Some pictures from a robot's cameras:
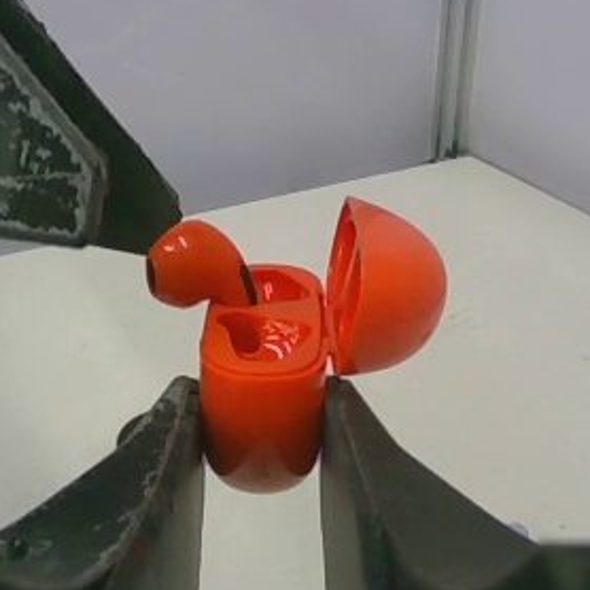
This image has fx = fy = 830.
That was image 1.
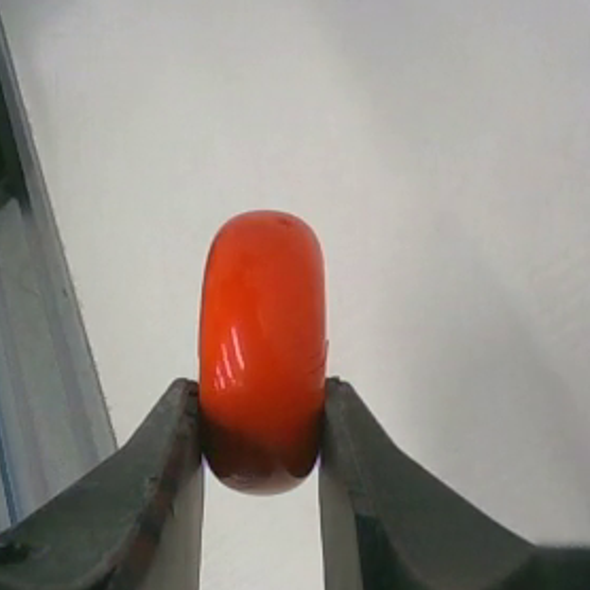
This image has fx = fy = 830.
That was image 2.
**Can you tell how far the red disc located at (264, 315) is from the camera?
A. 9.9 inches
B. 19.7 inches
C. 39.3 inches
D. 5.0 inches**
D.

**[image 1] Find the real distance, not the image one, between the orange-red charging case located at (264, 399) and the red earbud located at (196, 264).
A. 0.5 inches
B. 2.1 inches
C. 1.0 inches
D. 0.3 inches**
C.

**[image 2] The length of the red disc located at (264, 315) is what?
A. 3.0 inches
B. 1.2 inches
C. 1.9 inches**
C.

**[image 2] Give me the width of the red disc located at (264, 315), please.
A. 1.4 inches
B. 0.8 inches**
B.

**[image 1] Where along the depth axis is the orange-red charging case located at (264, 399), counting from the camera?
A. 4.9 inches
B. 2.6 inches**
A.

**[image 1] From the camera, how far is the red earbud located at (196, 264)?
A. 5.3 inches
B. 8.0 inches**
A.

